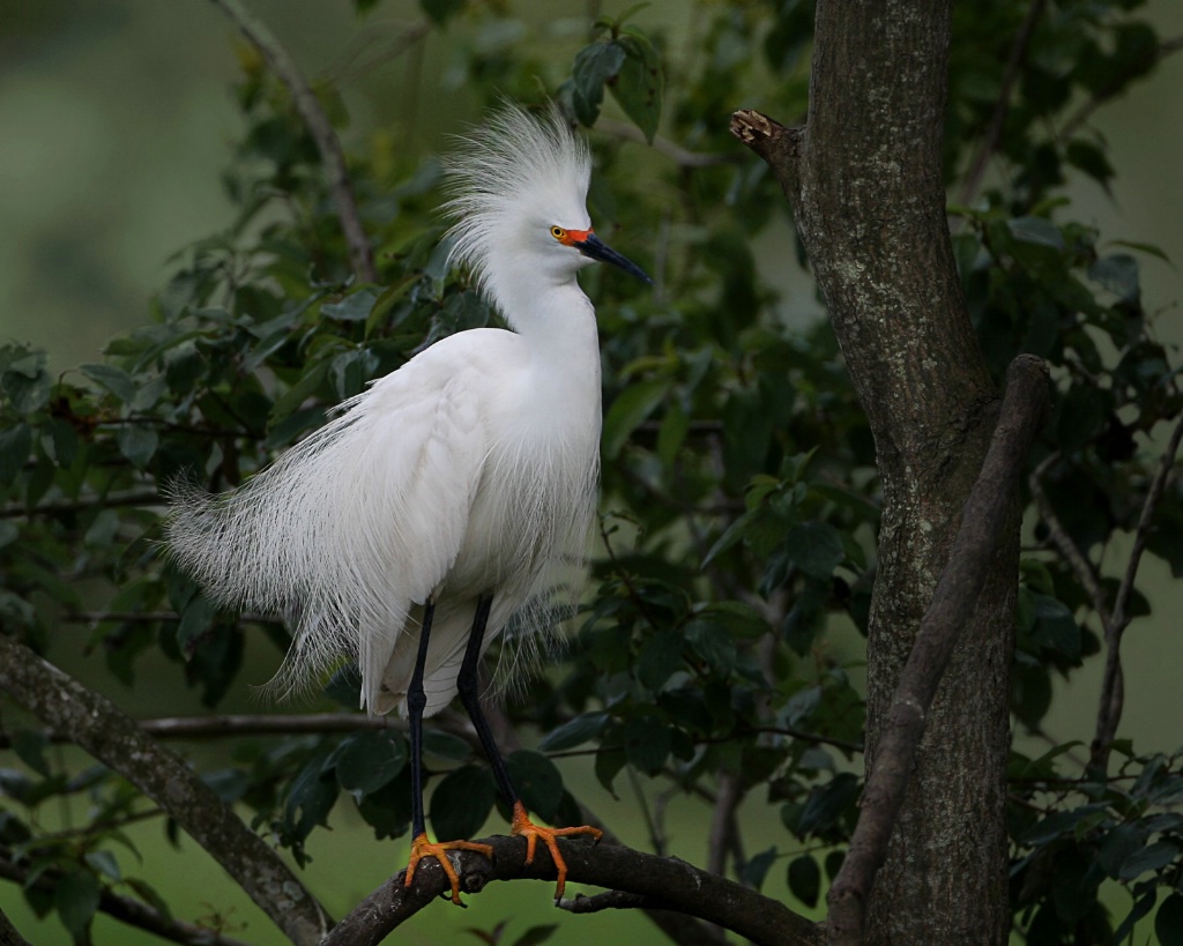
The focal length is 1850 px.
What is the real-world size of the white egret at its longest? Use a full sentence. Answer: The length of the white egret is about 0.54 m.
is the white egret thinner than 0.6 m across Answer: yes
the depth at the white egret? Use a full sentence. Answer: The camera sees the white egret at a depth of 1.27 m.
